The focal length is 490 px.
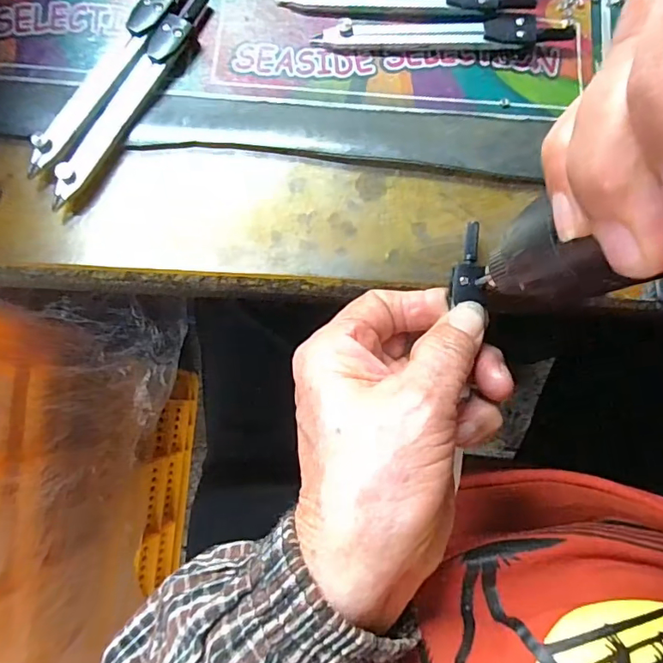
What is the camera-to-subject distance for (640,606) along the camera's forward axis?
18.6 cm

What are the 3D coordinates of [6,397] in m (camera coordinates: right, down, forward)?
(-0.264, 0.054, 0.401)

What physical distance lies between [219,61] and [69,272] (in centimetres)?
11.6

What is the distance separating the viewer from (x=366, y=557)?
144mm

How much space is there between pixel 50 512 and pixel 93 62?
15.43 inches

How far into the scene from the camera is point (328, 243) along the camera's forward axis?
0.212 metres

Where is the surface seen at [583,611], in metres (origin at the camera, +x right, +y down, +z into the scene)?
(0.099, 0.110, 0.191)

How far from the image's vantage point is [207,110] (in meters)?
0.215

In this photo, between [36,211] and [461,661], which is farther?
[36,211]

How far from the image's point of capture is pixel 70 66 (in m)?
0.218

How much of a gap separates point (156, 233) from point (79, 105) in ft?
0.213

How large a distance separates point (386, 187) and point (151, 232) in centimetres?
10.3

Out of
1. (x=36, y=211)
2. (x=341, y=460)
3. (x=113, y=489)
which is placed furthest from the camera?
(x=113, y=489)

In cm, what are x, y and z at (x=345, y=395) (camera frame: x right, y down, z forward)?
(0.5, 2.2, 16.7)

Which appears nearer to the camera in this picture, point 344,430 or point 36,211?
point 344,430

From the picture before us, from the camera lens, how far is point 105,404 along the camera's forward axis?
536 millimetres

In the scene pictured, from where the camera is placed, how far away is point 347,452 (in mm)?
154

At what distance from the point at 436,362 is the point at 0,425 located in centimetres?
37.4

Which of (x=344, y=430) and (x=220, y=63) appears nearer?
(x=344, y=430)

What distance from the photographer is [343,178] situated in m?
0.215

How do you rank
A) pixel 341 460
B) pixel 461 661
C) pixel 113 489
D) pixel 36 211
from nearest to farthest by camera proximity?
1. pixel 341 460
2. pixel 461 661
3. pixel 36 211
4. pixel 113 489

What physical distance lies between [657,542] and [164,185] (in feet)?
0.866

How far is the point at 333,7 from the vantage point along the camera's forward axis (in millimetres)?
224
